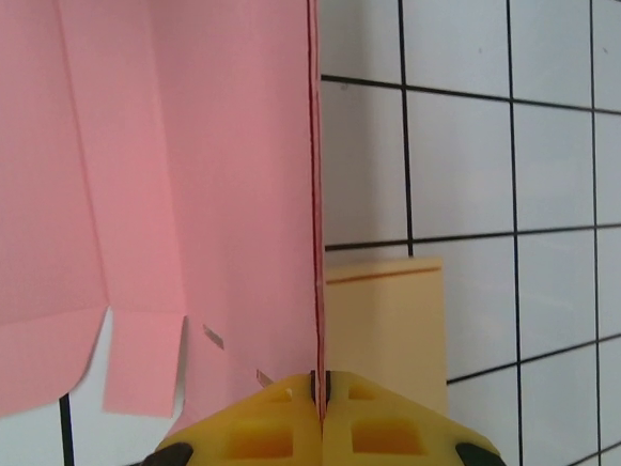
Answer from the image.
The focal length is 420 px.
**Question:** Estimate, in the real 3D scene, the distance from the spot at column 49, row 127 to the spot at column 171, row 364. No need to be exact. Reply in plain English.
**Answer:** The distance of the spot at column 49, row 127 from the spot at column 171, row 364 is about 12 cm.

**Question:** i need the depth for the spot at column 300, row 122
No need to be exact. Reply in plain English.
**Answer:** The image puts the spot at column 300, row 122 at a depth of 9 cm.

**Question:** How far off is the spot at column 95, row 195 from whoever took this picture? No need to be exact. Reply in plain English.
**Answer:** The estimated depth of the spot at column 95, row 195 from the camera is 19 cm.

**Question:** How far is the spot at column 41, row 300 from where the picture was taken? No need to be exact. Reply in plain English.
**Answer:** The camera sees the spot at column 41, row 300 at a depth of 19 cm.

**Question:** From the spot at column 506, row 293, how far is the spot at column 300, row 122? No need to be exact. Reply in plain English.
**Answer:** The straight-line distance between the spot at column 506, row 293 and the spot at column 300, row 122 is 28 cm.

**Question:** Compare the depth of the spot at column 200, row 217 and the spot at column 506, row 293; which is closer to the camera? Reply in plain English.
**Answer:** When the spot at column 200, row 217 and the spot at column 506, row 293 are compared by distance to the camera, the closer is the spot at column 200, row 217.

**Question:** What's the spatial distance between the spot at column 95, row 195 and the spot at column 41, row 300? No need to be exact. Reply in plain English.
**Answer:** The vector from the spot at column 95, row 195 to the spot at column 41, row 300 has a length of 5 cm.

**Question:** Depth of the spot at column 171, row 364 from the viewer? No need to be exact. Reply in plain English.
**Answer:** The range from the camera to the spot at column 171, row 364 is 20 cm.

